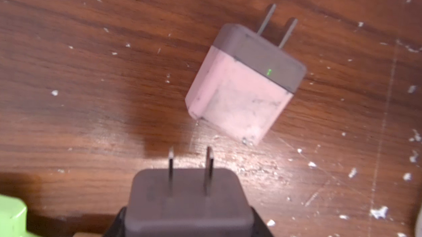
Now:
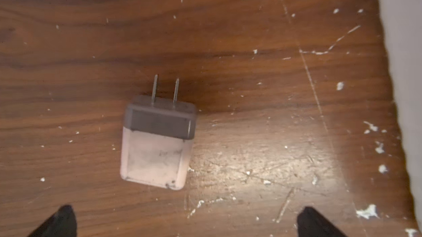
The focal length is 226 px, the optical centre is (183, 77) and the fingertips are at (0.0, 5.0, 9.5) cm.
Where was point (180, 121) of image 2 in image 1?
[294, 69]
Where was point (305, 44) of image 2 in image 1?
[404, 36]
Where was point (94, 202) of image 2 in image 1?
[117, 139]
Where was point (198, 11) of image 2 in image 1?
out of view
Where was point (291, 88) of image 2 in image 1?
[373, 75]
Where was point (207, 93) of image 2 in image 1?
[297, 52]
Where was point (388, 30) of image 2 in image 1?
out of view
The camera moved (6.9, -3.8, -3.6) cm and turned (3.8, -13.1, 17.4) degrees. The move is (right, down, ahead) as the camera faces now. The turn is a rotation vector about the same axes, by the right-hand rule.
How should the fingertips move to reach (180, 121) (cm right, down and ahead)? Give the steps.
In image 1: (294, 69)
Lens distortion: small
With the camera's turn undone = (294, 69) rotated by (-3.8, 13.1, -17.4) degrees = (359, 37)
Disparity in x = 359 - 180 = 179 px
Pixels from centre = 359 - 183 = 176 px
Depth = (focal length * move right - pixels from centre * move ahead) / disparity = (226 * 6.9 - 176 * (-3.6)) / 179 = (1559.4 - (-633.6)) / 179 = 2193 / 179 = 12.3 cm
Right of the camera ≈ -0.2 cm
Down from the camera ≈ 2.2 cm
From the fingertips = (right, down, depth) - fingertips = (-0.2, 2.2, 12.3) - (0.0, 5.0, 9.5) = (-0.2, -2.8, 2.8) cm
Between the fingers? no
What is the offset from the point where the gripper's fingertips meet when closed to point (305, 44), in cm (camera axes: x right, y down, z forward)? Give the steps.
In image 1: (404, 36)
Lens distortion: small
With the camera's turn undone = (404, 36) rotated by (-3.8, 13.1, -17.4) degrees = (498, -50)
Disparity in x = 498 - 305 = 193 px
Pixels from centre = 498 - 183 = 315 px
Depth = (focal length * move right - pixels from centre * move ahead) / disparity = (226 * 6.9 - 315 * (-3.6)) / 193 = (1559.4 - (-1134)) / 193 = 2693.4 / 193 = 14.0 cm
Right of the camera = (x - centre x) * depth / focal length = (305 - 183) * 14.0 / 226 = 7.6 cm
Down from the camera = (y - centre y) * depth / focal length = (44 - 77) * 14.0 / 226 = -2.0 cm
From the fingertips = (right, down, depth) - fingertips = (7.6, -2.0, 14.0) - (0.0, 5.0, 9.5) = (7.6, -7.0, 4.5) cm
Between the fingers? no
